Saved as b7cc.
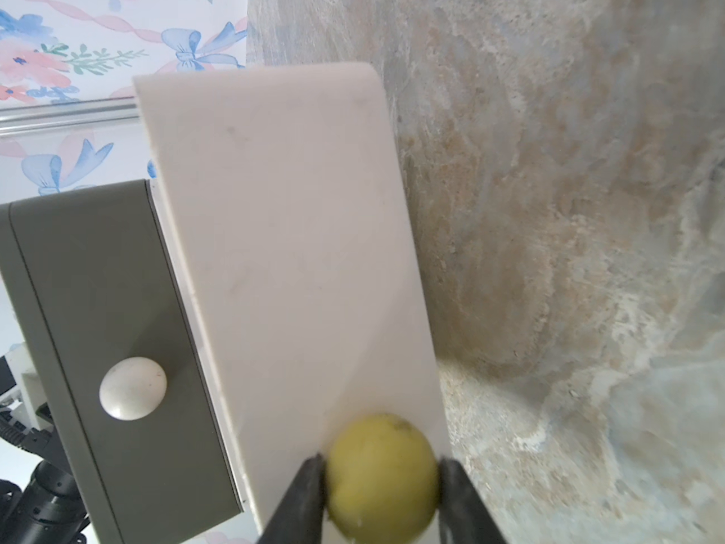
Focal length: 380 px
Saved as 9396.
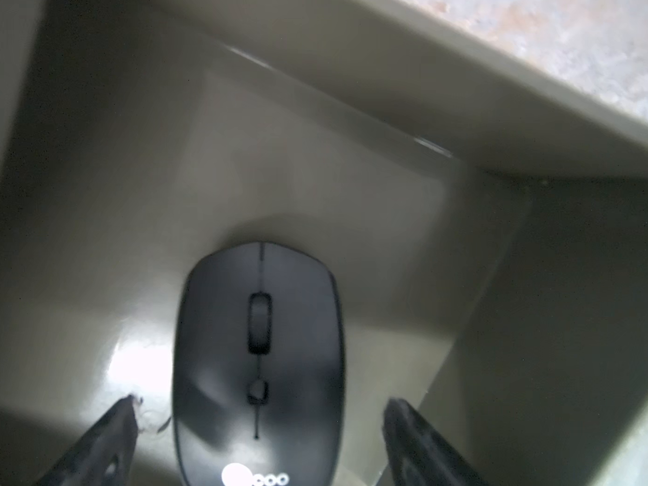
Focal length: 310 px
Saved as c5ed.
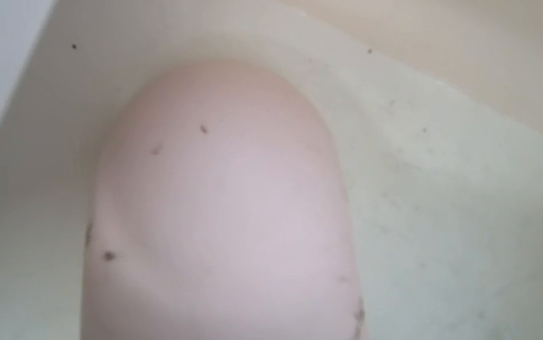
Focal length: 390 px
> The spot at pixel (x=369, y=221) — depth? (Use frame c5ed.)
Approximately 4.3 inches.
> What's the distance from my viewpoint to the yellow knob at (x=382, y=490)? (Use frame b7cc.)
Approximately 3.1 inches.
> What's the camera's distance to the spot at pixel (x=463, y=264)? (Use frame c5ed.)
Approximately 4.5 inches.
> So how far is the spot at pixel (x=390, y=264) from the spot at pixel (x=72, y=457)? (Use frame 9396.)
Approximately 4.4 inches.
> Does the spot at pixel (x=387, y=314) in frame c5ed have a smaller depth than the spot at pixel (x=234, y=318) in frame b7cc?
No.
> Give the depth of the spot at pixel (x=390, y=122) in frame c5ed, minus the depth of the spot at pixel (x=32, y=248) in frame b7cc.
-3.7 inches.
